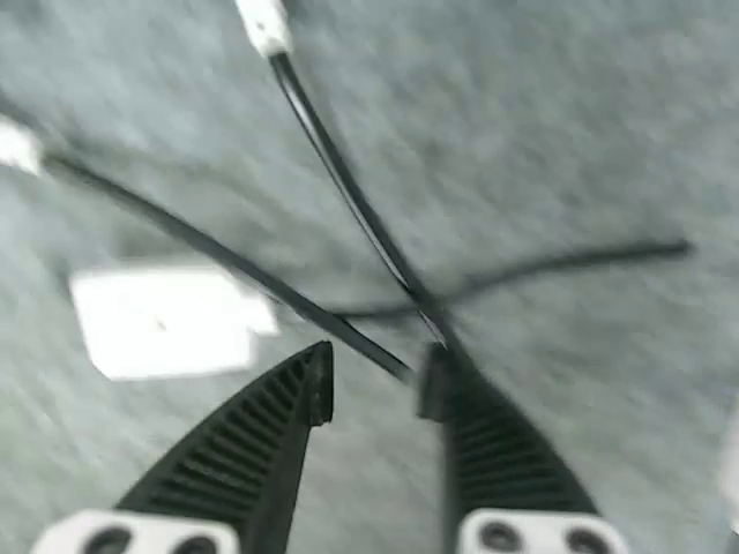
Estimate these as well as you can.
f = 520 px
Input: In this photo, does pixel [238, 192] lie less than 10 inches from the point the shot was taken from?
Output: yes
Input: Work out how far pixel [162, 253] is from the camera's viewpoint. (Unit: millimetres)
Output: 168 millimetres, roughly.
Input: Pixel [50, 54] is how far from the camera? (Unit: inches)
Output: It's roughly 6.0 inches from the lens.
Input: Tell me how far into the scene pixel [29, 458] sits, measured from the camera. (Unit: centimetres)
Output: Close to 19.1 centimetres.
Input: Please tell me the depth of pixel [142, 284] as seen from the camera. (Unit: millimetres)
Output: The depth is 152 millimetres.
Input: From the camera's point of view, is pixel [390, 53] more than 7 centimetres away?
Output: yes
